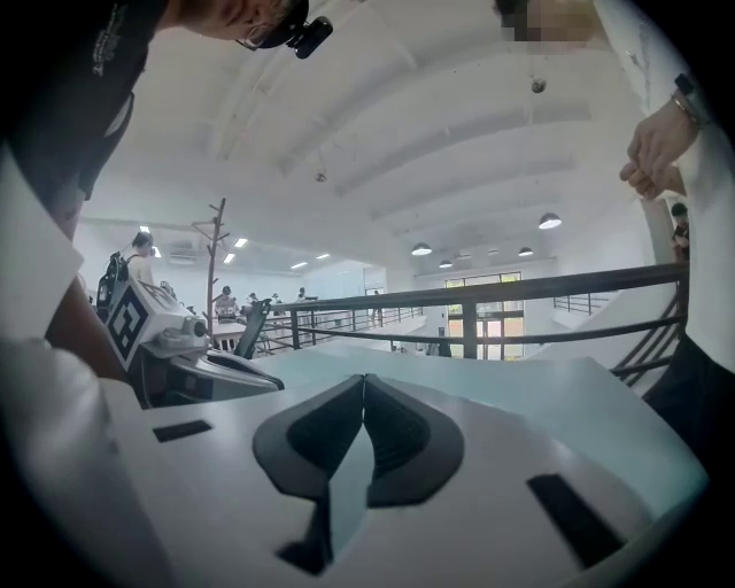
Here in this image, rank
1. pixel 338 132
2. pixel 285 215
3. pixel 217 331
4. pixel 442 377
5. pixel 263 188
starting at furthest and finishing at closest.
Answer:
pixel 285 215 → pixel 263 188 → pixel 338 132 → pixel 217 331 → pixel 442 377

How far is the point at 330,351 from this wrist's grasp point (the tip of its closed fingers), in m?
0.798

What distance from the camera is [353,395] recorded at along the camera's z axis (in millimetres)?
93

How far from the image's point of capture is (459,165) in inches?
119.62

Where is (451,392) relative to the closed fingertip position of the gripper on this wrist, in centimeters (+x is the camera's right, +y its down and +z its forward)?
(22.3, 20.3, 26.6)

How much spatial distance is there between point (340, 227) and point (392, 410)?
501.0cm

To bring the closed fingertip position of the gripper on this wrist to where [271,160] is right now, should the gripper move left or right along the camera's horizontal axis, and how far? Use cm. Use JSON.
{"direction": "left", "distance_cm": 179.6}

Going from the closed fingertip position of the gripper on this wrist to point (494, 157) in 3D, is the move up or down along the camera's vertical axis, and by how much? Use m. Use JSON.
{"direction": "up", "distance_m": 2.834}

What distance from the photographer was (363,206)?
469.3 cm

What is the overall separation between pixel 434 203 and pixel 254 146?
14.358ft

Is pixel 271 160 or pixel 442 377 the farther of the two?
pixel 271 160

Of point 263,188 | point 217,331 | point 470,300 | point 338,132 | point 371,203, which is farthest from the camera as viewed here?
point 371,203

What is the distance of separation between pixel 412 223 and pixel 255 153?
458.7cm

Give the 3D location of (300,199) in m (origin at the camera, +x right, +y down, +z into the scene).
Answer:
(-1.525, -2.116, 3.622)

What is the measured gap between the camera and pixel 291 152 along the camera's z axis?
8.370 feet

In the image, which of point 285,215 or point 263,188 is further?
point 285,215

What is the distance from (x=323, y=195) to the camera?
392.4cm

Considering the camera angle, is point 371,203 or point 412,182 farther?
point 371,203

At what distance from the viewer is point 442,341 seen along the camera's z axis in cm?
76.0

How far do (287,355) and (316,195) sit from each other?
13.453 ft

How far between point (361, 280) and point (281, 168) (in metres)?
4.161

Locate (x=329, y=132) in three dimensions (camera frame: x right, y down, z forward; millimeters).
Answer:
(-616, -2631, 2269)

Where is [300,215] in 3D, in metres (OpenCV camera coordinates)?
(-1.568, -1.790, 3.810)

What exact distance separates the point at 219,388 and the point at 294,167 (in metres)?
4.049

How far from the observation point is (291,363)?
66.1cm

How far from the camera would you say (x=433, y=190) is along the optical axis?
153.96 inches

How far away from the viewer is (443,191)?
12.701 ft
